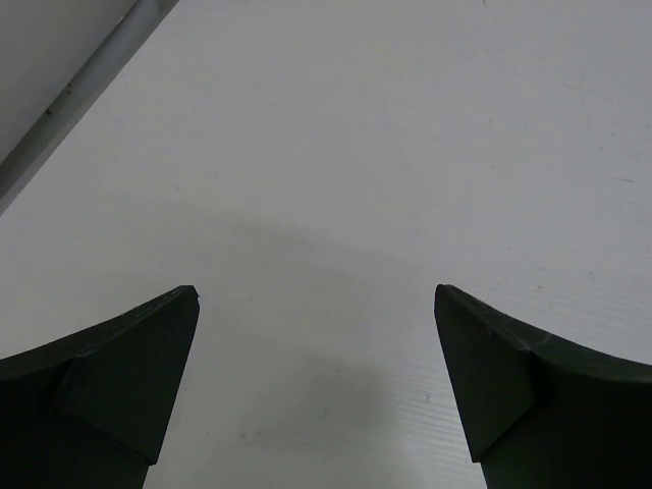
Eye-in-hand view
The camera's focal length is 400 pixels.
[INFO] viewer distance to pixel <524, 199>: 25.8 centimetres.
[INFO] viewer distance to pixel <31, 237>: 24.8 centimetres.
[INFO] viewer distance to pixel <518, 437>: 8.6 centimetres.
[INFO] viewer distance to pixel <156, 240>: 24.5 centimetres.
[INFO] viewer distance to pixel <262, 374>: 20.2 centimetres.
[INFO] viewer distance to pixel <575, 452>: 6.8 centimetres.
